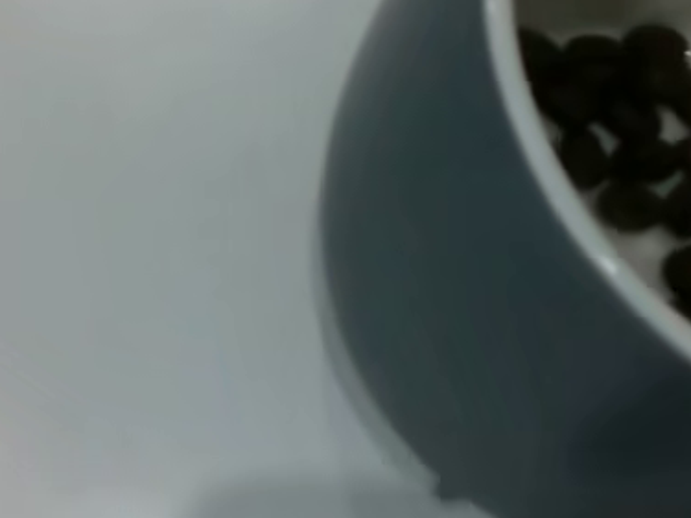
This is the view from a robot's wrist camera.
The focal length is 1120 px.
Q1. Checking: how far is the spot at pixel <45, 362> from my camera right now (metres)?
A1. about 0.176 meters

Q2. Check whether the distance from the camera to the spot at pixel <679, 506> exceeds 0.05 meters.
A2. yes

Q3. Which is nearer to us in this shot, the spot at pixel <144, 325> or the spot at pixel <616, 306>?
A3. the spot at pixel <616, 306>

